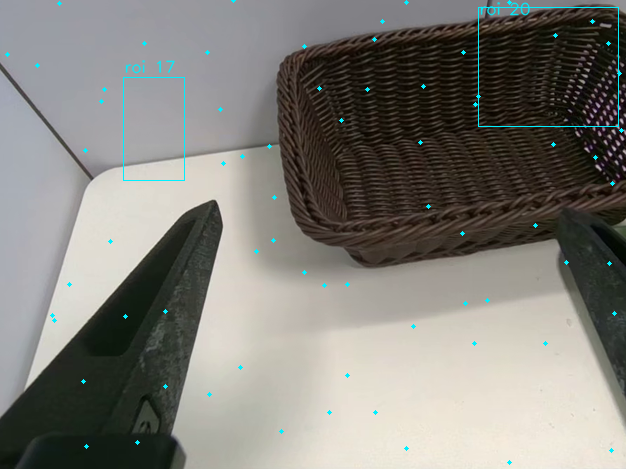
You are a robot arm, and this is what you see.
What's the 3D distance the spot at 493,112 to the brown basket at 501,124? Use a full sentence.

The real-world distance between the spot at 493,112 and the brown basket at 501,124 is approximately 16 mm.

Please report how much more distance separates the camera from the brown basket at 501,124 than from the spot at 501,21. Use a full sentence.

The difference in camera distance, the brown basket at 501,124 minus the spot at 501,21, is 60 mm.

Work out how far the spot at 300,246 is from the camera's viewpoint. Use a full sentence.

The camera is separated from the spot at 300,246 by 393 mm.

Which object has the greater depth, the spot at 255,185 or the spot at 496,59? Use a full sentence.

Comparing the spot at 255,185 with the spot at 496,59, the object at greater depth is the spot at 255,185.

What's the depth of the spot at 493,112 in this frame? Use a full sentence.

The spot at 493,112 lies at roughly 418 mm from the camera.

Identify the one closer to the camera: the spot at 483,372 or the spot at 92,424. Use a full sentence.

In the depth comparison of the spot at 483,372 and the spot at 92,424, the closer one is the spot at 92,424.

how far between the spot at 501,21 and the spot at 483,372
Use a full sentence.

Between the spot at 501,21 and the spot at 483,372, the distance is 284 mm.

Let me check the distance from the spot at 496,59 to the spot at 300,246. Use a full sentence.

The Euclidean distance from the spot at 496,59 to the spot at 300,246 measures 235 mm.

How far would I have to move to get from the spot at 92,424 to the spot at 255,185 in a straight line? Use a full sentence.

The distance from the spot at 92,424 to the spot at 255,185 is 385 mm.

